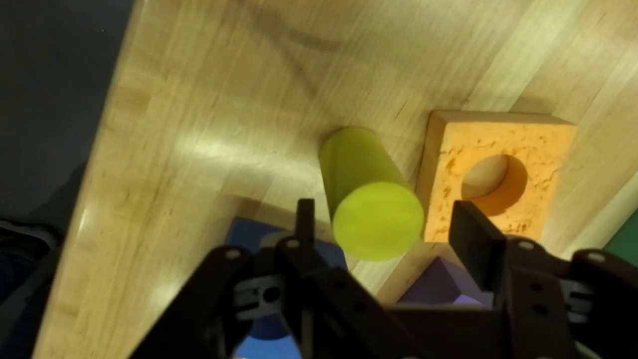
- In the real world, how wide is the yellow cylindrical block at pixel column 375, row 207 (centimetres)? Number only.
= 3.5
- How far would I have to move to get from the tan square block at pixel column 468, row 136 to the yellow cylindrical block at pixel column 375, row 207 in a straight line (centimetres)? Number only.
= 8.1
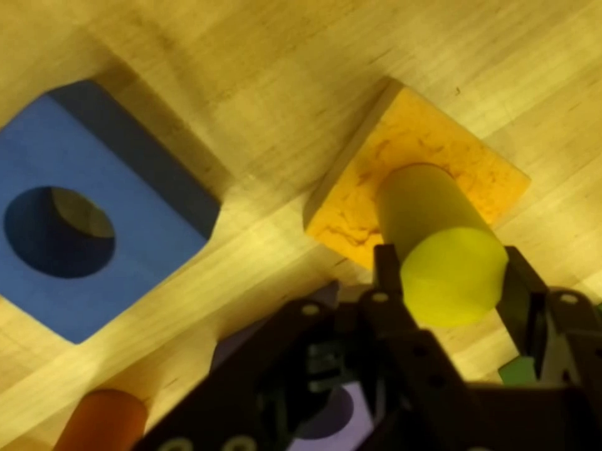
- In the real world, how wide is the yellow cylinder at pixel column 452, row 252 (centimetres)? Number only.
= 3.3
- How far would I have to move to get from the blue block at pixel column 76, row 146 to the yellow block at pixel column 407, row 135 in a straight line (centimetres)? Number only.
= 11.9
